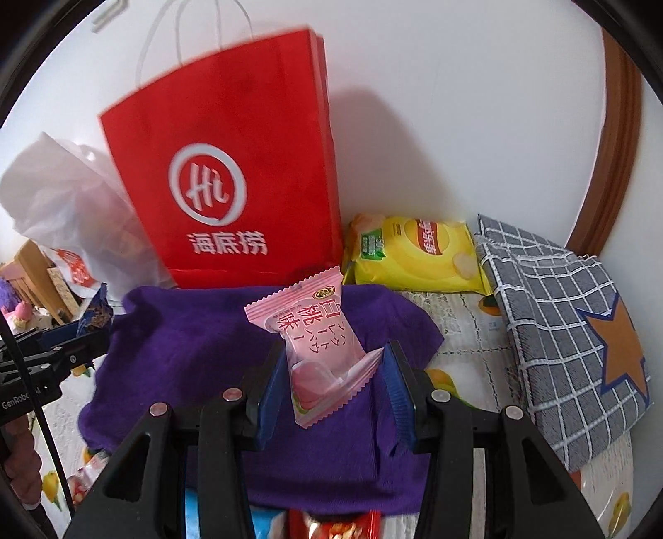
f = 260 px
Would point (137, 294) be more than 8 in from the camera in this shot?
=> Yes.
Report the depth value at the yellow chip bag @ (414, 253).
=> 11.2 in.
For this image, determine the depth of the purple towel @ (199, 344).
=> 10.2 in.
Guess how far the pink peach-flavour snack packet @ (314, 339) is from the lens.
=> 4.7 in.
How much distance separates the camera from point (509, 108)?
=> 8.7 in.
